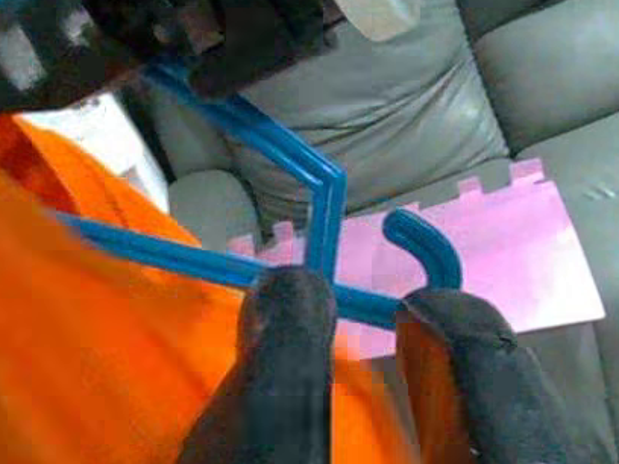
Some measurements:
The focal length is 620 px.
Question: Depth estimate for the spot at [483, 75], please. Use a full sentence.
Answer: Along the camera's viewing axis, the spot at [483, 75] is 103.7 centimetres out.

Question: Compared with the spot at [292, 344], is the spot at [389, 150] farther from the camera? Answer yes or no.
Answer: Yes

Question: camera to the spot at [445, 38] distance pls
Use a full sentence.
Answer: The estimated depth of the spot at [445, 38] from the camera is 100.2 centimetres.

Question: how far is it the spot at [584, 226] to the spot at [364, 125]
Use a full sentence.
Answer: The actual distance between the spot at [584, 226] and the spot at [364, 125] is close to 38.6 centimetres.

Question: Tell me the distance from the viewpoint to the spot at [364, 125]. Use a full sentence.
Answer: From the lens, the spot at [364, 125] is about 101.2 centimetres away.

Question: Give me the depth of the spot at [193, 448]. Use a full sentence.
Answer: Seen from the camera, the spot at [193, 448] lies at a depth of 6.3 centimetres.

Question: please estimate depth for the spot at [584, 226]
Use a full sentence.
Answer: From the lens, the spot at [584, 226] is about 78.8 centimetres away.

